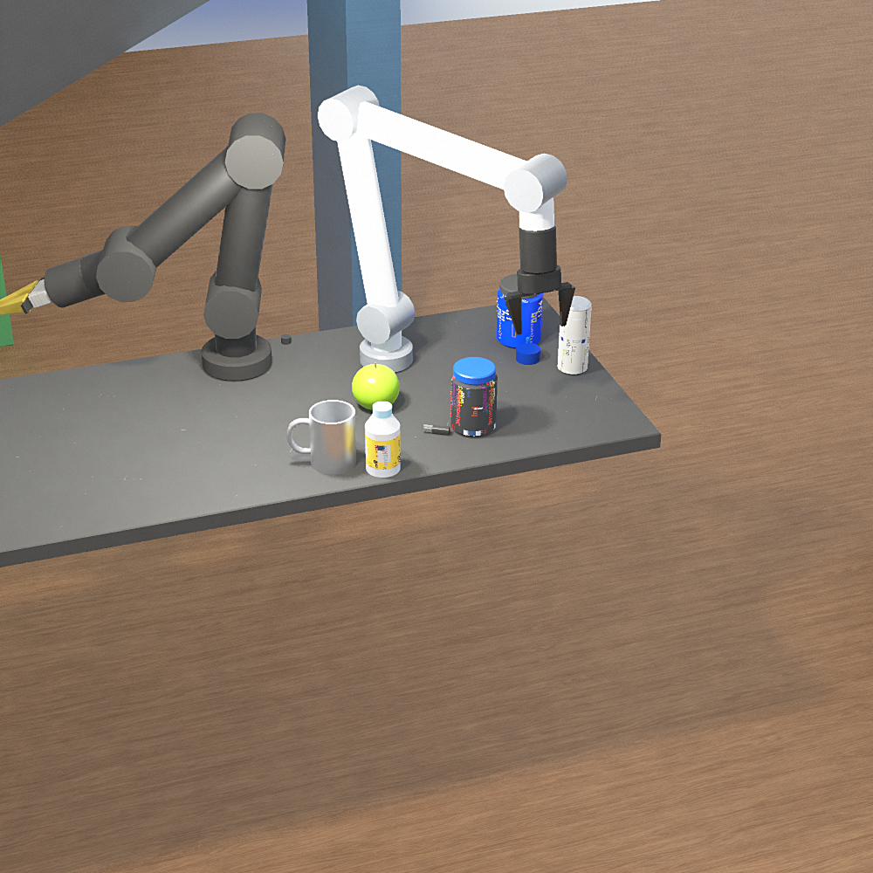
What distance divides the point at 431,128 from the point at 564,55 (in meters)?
4.46

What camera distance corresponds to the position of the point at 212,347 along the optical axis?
110.94 inches

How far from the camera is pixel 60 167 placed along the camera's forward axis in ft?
18.91

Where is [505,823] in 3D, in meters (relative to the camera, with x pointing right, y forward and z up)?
(0.131, 3.042, -0.740)

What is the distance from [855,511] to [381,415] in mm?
1852

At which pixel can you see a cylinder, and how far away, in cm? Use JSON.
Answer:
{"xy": [527, 354], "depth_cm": 283.1}

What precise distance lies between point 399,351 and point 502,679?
0.91 meters

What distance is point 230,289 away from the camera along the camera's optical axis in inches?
106.52

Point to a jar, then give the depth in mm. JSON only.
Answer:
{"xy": [473, 396], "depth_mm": 2587}

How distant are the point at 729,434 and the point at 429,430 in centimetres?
178.7

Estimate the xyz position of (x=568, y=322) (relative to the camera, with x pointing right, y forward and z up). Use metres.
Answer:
(0.229, 2.755, 0.197)

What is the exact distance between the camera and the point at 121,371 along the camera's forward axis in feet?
9.23

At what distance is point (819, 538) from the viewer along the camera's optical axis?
384.2 centimetres

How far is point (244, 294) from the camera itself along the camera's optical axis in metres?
2.71

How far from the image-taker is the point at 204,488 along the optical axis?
250.1 centimetres

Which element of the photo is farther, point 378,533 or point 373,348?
point 378,533

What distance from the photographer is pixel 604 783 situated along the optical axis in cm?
313.5

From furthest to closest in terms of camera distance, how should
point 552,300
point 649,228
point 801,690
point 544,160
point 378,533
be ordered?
1. point 649,228
2. point 552,300
3. point 378,533
4. point 801,690
5. point 544,160
